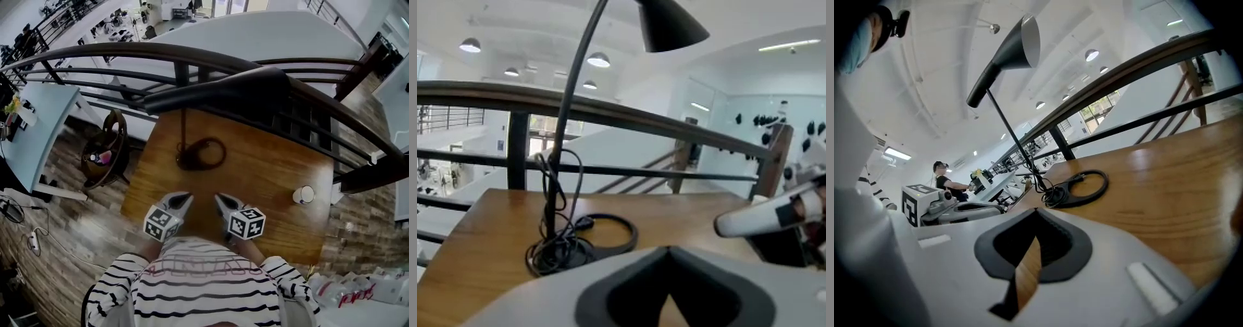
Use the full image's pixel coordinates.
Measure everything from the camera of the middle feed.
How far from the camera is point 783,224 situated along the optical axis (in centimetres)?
9.5

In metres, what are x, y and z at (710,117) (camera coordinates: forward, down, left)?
(3.693, -1.207, -2.255)

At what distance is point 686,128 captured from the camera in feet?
2.129

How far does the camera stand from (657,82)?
12.624ft

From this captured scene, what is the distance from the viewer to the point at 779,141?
37.74 inches

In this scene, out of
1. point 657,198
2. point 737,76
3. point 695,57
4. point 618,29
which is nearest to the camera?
point 657,198

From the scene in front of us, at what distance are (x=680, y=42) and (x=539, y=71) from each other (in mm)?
7290

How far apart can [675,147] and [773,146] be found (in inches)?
58.76

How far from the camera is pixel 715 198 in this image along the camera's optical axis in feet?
2.132

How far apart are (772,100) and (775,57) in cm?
102.7

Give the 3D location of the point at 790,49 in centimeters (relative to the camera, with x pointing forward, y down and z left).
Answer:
(146.1, -199.3, -265.8)

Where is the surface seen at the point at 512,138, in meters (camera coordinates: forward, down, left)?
(0.514, -0.081, 0.362)

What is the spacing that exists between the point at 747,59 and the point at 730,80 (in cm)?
72.9

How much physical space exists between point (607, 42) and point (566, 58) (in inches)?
84.69

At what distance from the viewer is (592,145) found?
7.169 ft

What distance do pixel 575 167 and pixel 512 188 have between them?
0.238 metres

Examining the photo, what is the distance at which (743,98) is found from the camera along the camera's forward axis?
10.300 feet

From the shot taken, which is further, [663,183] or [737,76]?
[737,76]

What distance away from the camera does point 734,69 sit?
131.29 inches

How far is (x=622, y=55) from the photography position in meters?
5.234

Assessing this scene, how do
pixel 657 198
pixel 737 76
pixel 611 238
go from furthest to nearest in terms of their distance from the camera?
pixel 737 76 → pixel 657 198 → pixel 611 238

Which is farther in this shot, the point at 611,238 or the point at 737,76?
the point at 737,76

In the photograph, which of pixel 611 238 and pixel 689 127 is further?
pixel 689 127
